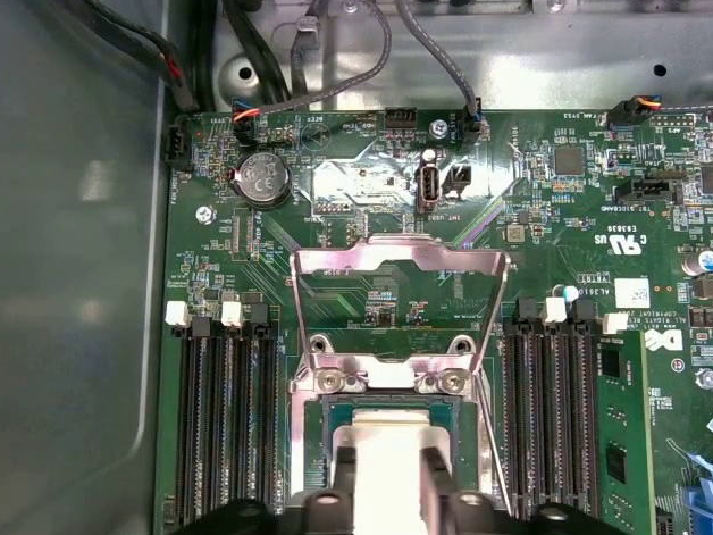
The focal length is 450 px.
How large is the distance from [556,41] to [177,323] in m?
0.200

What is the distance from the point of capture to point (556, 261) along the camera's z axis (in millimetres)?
175

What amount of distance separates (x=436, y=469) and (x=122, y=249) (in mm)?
127

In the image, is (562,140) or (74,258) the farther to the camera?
(562,140)

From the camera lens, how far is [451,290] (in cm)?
17.5

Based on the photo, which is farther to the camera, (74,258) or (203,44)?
(203,44)

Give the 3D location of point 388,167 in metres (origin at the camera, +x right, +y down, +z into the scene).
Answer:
(0.013, -0.040, 0.182)

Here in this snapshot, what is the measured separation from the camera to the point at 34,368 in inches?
4.50

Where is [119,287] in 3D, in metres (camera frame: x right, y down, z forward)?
(-0.082, 0.007, 0.155)

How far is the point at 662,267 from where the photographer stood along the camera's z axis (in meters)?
0.173

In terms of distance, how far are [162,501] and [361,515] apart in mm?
77

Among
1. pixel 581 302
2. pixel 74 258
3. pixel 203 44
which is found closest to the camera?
pixel 74 258

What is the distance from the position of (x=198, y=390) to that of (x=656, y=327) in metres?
0.178

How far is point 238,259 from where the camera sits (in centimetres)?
17.9

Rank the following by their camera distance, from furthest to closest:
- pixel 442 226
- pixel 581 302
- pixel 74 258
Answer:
pixel 442 226 → pixel 581 302 → pixel 74 258

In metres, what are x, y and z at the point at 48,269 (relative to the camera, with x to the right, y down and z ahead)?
(-0.083, 0.001, 0.120)

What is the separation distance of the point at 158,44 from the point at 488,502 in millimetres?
172

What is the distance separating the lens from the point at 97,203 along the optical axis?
5.58 inches

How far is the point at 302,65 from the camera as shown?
8.07 inches

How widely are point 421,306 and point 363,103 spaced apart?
0.093m

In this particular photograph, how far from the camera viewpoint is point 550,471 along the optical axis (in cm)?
16.3

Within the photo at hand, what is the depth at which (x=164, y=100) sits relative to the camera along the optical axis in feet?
0.595

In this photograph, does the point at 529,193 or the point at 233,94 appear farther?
the point at 233,94
